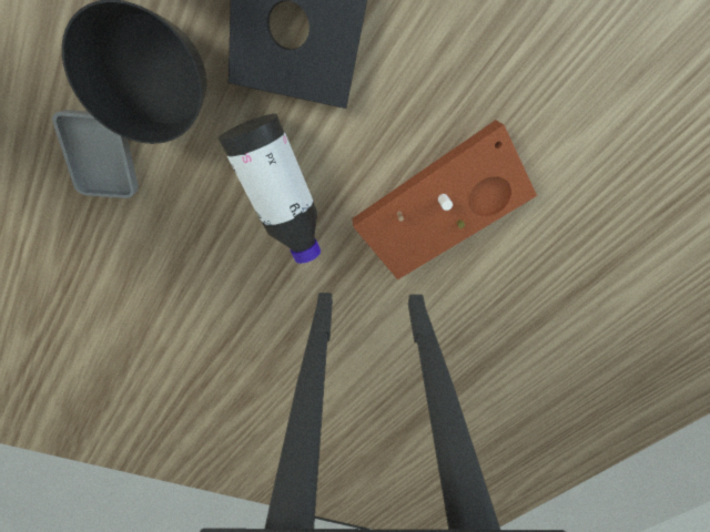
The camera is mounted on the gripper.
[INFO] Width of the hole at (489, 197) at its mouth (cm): 4cm
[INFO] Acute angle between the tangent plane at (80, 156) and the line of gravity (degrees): 89°
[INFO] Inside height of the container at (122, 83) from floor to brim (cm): 4cm
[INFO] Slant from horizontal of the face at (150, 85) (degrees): 0°
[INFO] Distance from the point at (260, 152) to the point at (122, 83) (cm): 14cm
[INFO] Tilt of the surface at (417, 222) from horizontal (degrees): 0°
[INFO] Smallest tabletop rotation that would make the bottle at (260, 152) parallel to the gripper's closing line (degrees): 71°
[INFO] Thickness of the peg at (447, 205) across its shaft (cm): 1cm
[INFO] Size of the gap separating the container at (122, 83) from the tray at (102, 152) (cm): 1cm
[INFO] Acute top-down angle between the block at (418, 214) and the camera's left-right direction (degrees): 36°
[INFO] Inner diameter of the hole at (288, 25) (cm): 3cm
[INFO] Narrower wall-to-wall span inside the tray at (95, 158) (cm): 5cm
